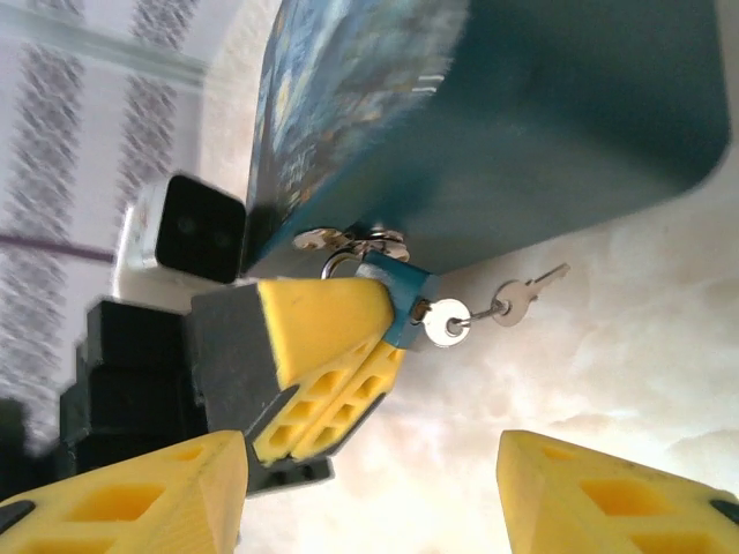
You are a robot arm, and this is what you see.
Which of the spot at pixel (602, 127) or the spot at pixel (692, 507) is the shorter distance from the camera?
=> the spot at pixel (692, 507)
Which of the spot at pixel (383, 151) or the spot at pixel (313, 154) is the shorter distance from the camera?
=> the spot at pixel (383, 151)
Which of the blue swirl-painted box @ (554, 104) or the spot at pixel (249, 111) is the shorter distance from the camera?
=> the blue swirl-painted box @ (554, 104)
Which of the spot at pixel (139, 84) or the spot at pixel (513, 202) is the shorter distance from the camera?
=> the spot at pixel (513, 202)
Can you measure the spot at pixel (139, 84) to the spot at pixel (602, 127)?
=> 83 cm
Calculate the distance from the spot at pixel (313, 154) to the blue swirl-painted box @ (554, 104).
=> 7 cm
